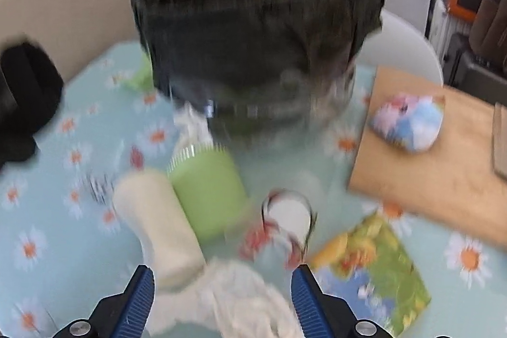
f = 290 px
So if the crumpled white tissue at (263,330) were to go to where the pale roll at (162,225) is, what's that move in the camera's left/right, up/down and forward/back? Left: 8.0cm, then up: 8.0cm, then forward: 2.7cm.
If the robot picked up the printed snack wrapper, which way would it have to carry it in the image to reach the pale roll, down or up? Up.
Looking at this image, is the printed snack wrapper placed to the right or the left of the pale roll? Right.
